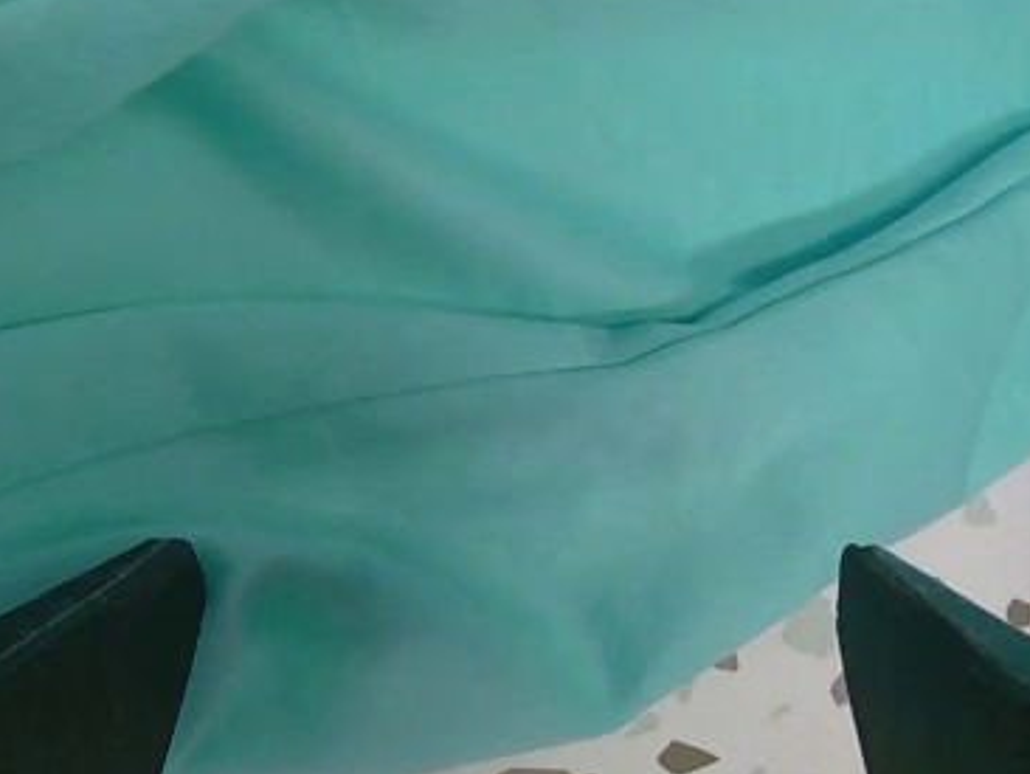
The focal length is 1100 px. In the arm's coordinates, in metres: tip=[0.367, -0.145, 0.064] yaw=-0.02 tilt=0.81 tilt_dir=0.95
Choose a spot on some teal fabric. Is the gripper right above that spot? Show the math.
Teal fabric: pixel (522, 170)
Where the gripper would land: (388, 483)
Offset right in the image ≈ 0.029 m
Offset up in the image ≈ 0.052 m
Image right, in the arm's axes = (cos(yaw), sin(yaw)) = (cos(-0.02), sin(-0.02)) = (1.000, -0.020)
Image up, in the arm's axes = (-sin(yaw), cos(yaw)) = (0.020, 1.000)
Move = offset right × image right + offset up × image up = 0.029 × (1.000, -0.020) + 0.052 × (0.020, 1.000) = (0.030, 0.051) m
Goal = tip + move = (0.367, -0.145) + (0.030, 0.051) = (0.397, -0.094) m
Length of the move = √(0.030² + 0.051²) = 0.059 m
Lined up (within 0.02 m)? 0.059 ≥ 0.02, so no
